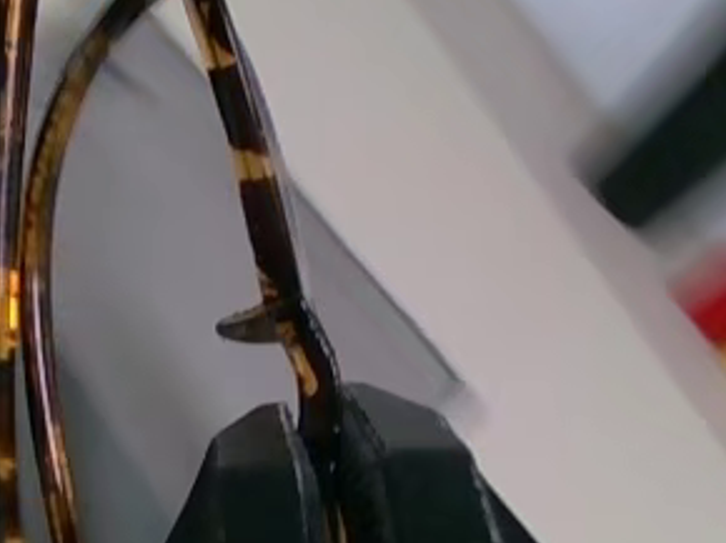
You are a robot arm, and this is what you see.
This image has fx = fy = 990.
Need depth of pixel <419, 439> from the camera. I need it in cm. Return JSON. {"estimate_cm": 8.0}
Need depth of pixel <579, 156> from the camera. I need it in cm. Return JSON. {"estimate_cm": 65.4}
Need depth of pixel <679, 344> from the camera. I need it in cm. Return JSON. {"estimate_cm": 54.0}
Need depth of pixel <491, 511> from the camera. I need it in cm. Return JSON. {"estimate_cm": 7.3}
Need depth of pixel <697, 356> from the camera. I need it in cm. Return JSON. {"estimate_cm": 54.2}
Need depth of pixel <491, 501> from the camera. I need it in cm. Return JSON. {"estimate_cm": 7.5}
